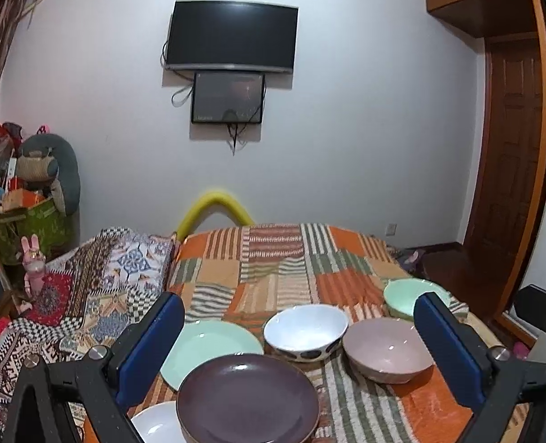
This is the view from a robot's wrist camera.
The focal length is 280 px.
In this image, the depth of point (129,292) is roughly 65.8 cm.
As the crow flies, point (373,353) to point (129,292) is 61.0 cm.
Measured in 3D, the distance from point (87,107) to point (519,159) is 295.9 cm.
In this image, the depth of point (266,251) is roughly 87.8 cm.
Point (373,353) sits 40.9 cm from the camera.
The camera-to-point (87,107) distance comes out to 127.3 cm.
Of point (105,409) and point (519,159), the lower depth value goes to point (105,409).
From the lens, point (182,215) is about 161.2 cm away.
